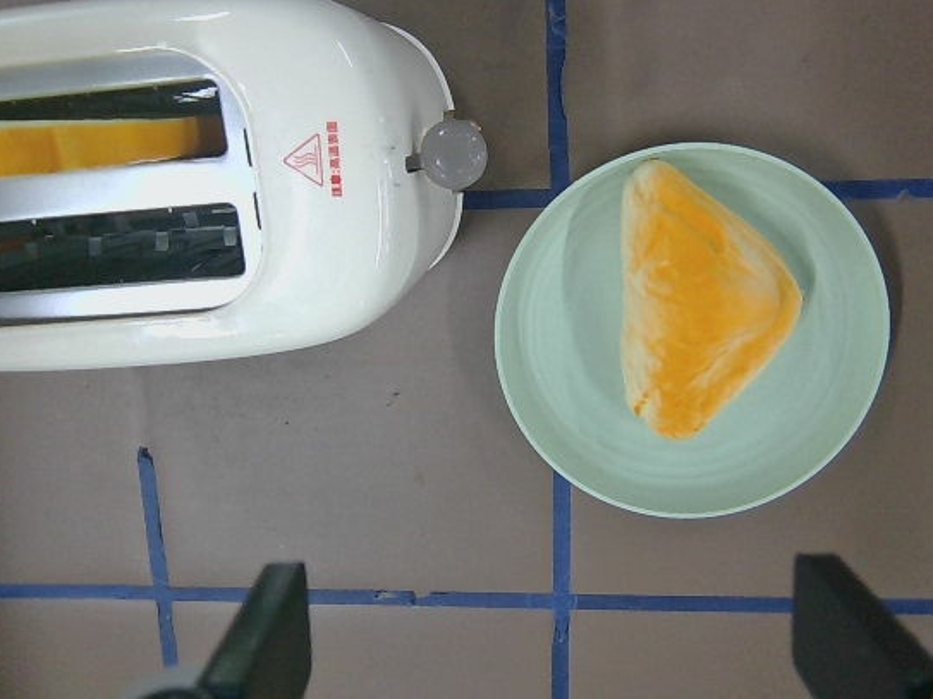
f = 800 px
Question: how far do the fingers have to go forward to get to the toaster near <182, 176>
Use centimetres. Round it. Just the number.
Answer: 12

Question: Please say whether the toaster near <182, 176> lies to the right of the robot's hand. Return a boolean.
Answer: False

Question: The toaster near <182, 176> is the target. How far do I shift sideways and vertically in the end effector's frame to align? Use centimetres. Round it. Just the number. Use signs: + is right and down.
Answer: [-12, -8]

